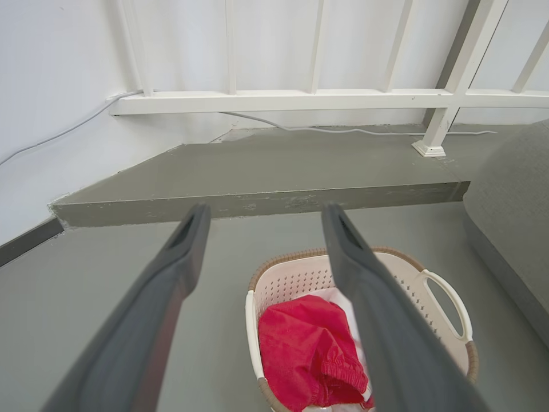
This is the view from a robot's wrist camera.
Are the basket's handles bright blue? No, the basket's handles are white or cream, not bright blue.
Of the spot at <375, 159> and the spot at <12, 331>, is the latter farther from the camera? (Y/N) N
What depth would a depth sensor at the camera report for the spot at <83, 160>, in inches? 24.0 inches
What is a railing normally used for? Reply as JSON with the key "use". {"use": "keeping people from falling off an edge"}
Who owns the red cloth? The photo can't show who owns the red cloth.
Estimate how far from the lens the white railing at <347, 100> is. (in inches) 27.2 inches
Quick one: the spot at <222, 163> or the basket at <291, 281>, which is farther out from the camera? the spot at <222, 163>
